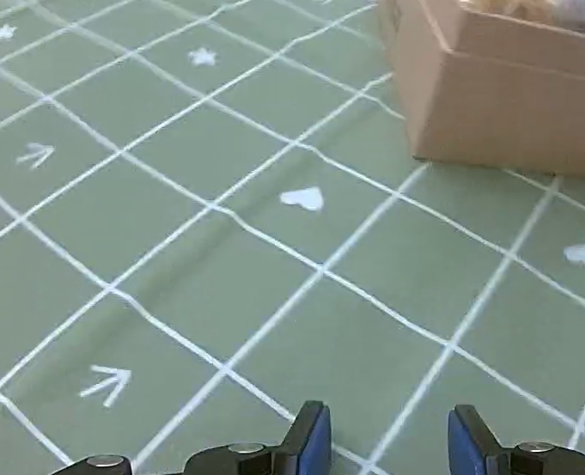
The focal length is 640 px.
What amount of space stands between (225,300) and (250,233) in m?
0.031

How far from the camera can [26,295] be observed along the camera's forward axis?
7.66 inches

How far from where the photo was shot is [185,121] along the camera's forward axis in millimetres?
266

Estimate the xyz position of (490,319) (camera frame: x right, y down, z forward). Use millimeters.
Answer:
(66, 27, 207)

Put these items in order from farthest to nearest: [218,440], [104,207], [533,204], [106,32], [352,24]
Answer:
[352,24]
[106,32]
[533,204]
[104,207]
[218,440]

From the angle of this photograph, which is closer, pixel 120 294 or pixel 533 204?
pixel 120 294

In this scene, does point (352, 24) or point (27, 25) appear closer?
point (27, 25)

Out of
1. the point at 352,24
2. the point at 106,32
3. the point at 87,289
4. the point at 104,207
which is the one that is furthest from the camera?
the point at 352,24

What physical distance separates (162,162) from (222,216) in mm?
38

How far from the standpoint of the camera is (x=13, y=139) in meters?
0.248

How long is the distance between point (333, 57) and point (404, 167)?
8.9cm

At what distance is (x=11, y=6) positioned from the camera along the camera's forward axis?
0.329m

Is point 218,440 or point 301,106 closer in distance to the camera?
point 218,440

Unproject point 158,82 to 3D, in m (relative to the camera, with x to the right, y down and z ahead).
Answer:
(-0.062, -0.071, 0.285)

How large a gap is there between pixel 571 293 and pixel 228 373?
0.127 metres

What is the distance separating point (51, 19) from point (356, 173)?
197 mm

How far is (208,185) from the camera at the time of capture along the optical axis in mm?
239

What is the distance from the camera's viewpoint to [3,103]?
0.865 feet

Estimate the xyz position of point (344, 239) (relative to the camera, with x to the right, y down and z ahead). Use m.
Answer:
(0.018, 0.001, 0.226)

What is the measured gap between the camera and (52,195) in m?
0.227

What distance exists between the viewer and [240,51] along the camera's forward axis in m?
0.310

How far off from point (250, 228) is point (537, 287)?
0.105m

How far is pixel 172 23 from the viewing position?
32.4 centimetres
